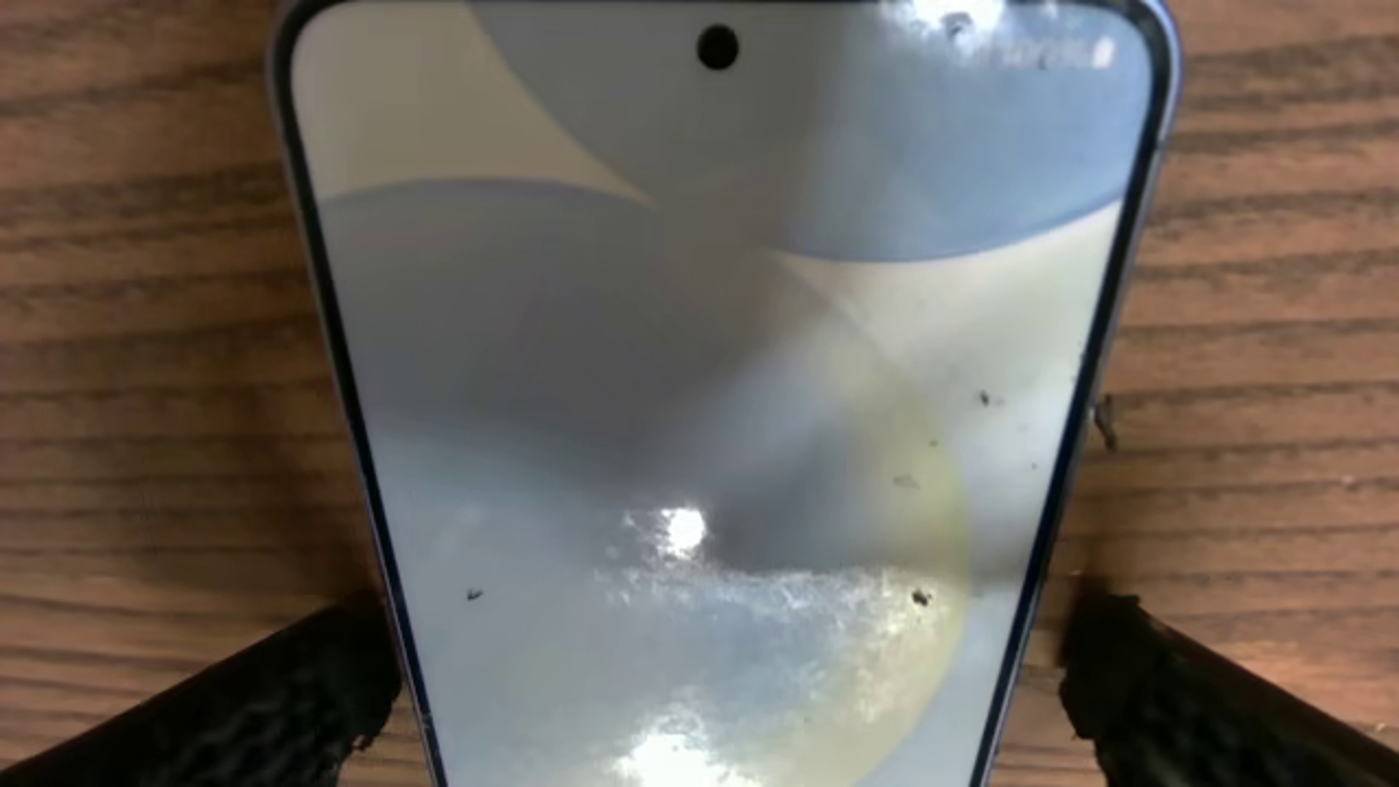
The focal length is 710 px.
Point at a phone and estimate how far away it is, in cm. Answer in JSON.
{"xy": [722, 237], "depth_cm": 6.6}
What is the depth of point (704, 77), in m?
0.06
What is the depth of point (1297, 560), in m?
0.09
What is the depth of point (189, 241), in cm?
7.2
